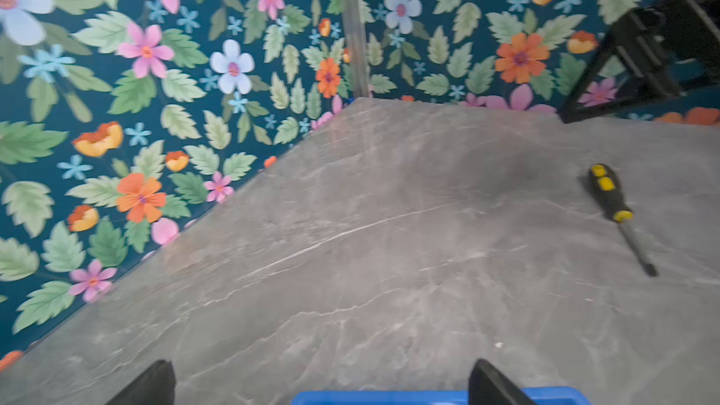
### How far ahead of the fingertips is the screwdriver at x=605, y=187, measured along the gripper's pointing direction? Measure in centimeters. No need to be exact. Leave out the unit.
27

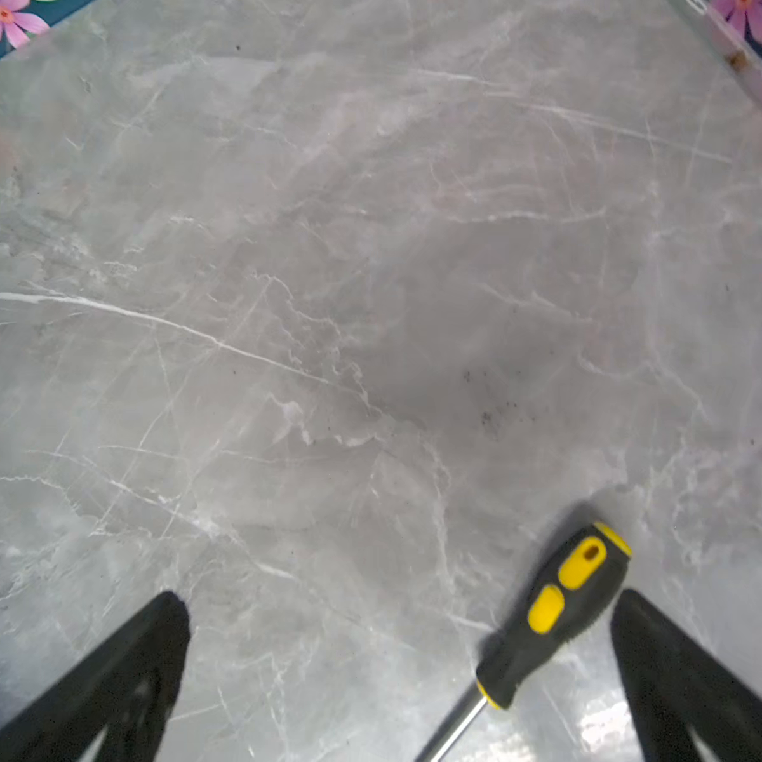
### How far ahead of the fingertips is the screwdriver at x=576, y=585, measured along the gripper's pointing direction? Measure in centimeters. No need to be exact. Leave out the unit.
5

